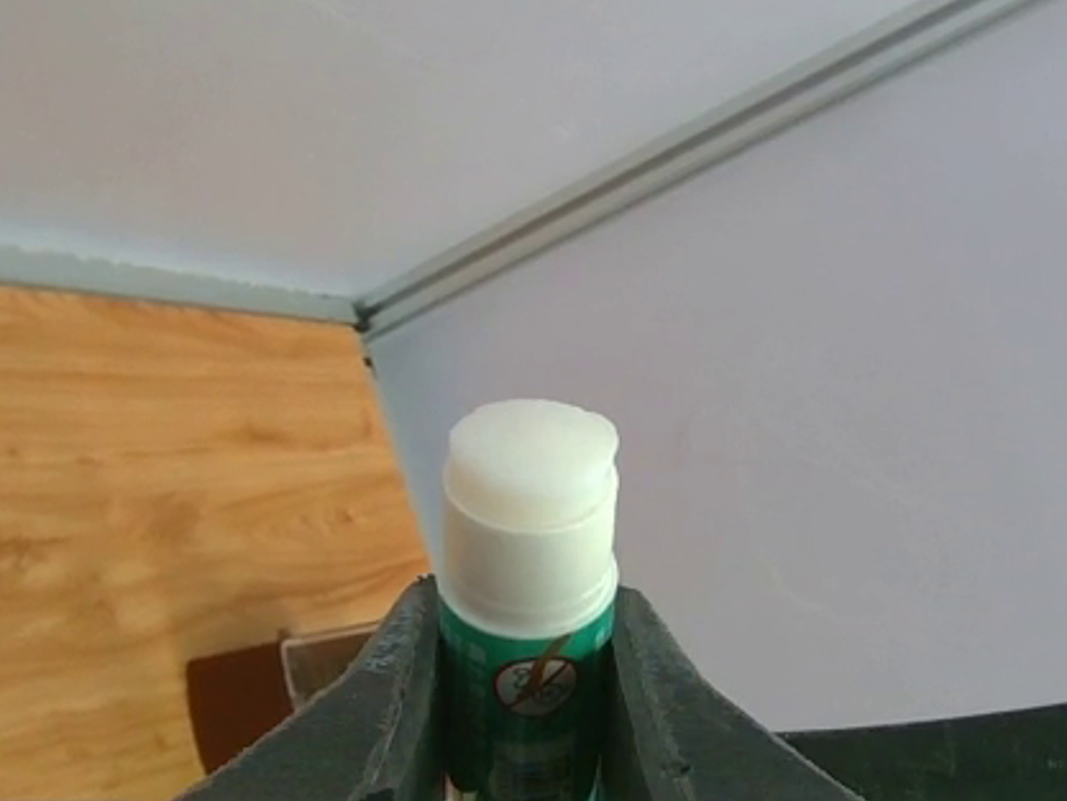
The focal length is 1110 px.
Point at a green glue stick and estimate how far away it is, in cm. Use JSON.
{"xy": [530, 459], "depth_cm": 10.6}
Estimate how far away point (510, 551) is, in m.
0.106
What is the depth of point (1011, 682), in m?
0.745
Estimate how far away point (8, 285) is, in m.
0.603
